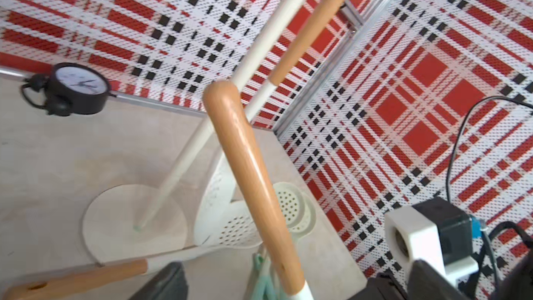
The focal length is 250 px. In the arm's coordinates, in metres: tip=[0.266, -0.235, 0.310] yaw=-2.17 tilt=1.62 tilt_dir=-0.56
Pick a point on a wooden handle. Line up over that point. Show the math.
Wooden handle: at (222, 101)
Going straight down, the gripper lands: below the image
Offset right in the image ≈ -0.056 m
Offset up in the image ≈ 0.056 m
Image right, in the arm's axes = (cos(yaw), sin(yaw)) = (cos(-2.17), sin(-2.17)) = (-0.564, -0.826)
Image up, in the arm's axes = (-sin(yaw), cos(yaw)) = (0.826, -0.564)
Move = offset right × image right + offset up × image up = -0.056 × (-0.564, -0.826) + 0.056 × (0.826, -0.564) = (0.078, 0.015) m
Goal = tip + move = (0.266, -0.235) + (0.078, 0.015) = (0.344, -0.220) m
Length of the move = √(0.078² + 0.015²) = 0.079 m
Lined up before moving (within 0.02 m)? 0.079 ≥ 0.02, so no
